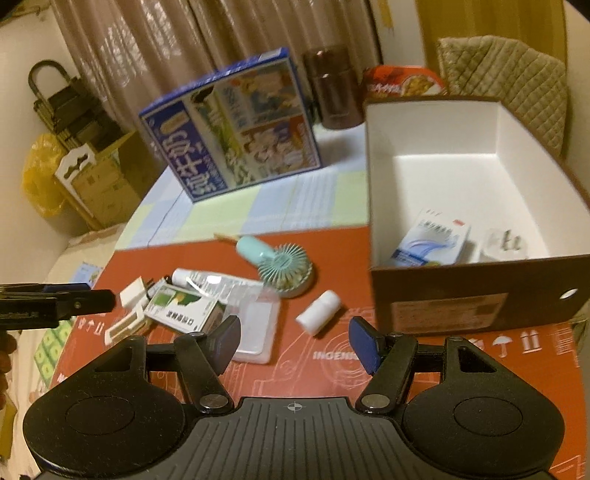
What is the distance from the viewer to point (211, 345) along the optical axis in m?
0.097

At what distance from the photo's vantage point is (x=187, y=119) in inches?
15.85

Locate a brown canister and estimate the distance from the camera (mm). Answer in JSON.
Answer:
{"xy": [335, 88], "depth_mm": 511}

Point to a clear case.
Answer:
(258, 325)

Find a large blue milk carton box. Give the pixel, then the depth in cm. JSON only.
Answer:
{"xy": [236, 125], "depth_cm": 42.0}

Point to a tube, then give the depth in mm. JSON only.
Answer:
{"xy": [207, 282], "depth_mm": 367}

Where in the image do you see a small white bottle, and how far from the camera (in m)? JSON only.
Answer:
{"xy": [319, 311], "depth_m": 0.280}

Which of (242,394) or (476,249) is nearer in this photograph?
(242,394)

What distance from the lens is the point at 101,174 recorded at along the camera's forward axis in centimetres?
105.1

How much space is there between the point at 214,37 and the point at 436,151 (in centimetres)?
132.0

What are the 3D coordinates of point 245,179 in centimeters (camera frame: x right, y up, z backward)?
(-9.2, 14.5, -50.7)

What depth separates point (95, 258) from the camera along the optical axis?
1.091 metres

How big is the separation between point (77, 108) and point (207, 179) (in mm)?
1790

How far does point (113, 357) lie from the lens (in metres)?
0.069

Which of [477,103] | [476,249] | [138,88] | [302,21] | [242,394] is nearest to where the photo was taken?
[242,394]

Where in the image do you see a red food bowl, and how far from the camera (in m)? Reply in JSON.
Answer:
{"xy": [402, 82], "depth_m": 0.481}

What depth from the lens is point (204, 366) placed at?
7.3cm

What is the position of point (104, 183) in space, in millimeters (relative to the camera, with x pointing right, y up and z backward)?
(-923, 352, -1084)

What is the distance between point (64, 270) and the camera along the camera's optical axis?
1.146m

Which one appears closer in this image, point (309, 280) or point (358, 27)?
point (309, 280)

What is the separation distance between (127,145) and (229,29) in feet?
2.656

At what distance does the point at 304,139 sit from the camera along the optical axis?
0.446 meters

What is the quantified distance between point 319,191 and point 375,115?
0.162m
